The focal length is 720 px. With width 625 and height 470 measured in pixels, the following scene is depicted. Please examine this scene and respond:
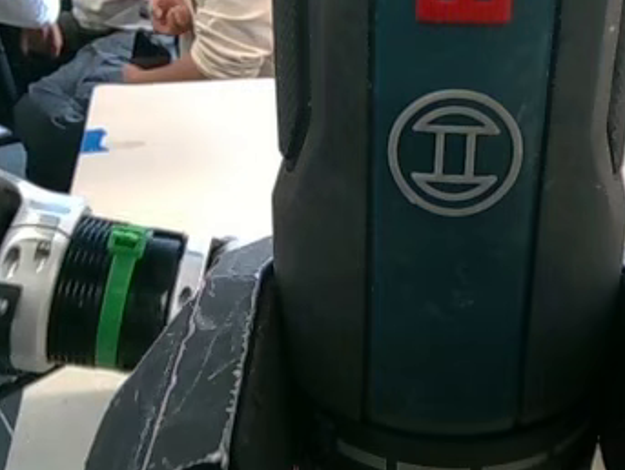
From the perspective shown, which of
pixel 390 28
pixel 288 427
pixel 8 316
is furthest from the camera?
pixel 8 316

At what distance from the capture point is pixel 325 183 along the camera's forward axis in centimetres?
6.5

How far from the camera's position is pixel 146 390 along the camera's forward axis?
0.214 feet

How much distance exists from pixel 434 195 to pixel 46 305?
22.9cm

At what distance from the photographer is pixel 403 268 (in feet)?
0.213

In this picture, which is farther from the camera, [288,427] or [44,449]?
[44,449]

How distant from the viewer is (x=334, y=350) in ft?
0.235

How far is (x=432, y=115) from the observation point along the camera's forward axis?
0.195ft

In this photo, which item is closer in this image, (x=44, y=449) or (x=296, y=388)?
(x=296, y=388)

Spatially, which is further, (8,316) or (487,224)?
(8,316)

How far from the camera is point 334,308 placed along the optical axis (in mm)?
70

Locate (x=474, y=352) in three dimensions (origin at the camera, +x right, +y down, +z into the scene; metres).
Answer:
(0.015, 0.011, 0.067)

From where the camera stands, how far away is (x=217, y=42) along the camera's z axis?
1.106 meters

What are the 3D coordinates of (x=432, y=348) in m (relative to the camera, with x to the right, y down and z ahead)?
(0.012, 0.011, 0.068)

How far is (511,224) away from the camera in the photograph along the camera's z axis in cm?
6.2

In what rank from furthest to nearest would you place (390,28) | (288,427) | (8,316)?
1. (8,316)
2. (288,427)
3. (390,28)

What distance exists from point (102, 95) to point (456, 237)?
25.82 inches

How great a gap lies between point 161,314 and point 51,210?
59 mm

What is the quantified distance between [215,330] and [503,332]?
0.089 feet

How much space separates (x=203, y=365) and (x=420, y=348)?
20mm

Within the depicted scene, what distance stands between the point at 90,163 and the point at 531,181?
52.7cm

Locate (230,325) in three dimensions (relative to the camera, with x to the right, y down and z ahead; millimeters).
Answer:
(-8, 9, 70)

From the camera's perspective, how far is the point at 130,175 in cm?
53.4
